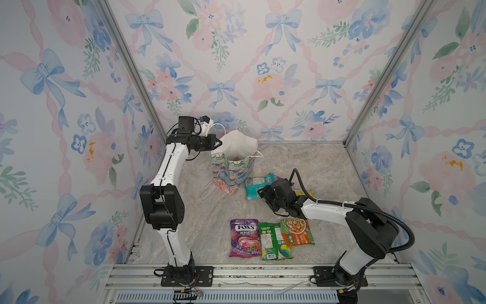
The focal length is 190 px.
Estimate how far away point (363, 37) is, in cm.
81.0
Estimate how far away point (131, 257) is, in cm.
82.1
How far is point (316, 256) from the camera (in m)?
0.81
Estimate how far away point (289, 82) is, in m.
0.96
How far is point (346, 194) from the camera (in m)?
1.00
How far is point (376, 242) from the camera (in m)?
0.45
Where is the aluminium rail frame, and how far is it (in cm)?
(231, 284), 74.1 cm
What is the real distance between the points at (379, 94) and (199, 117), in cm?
91.0
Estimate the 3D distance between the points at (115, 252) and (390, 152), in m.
1.30
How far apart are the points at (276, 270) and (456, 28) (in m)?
1.07
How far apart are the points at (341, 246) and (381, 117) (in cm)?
67.3
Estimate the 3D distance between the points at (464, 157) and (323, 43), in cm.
65.8
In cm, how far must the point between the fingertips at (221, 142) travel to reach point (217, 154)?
8.4
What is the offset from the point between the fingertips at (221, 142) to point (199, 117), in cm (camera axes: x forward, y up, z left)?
-9.1, 9.7, 7.9
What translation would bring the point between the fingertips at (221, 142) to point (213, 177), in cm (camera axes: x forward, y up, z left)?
6.7, -16.7, 4.8
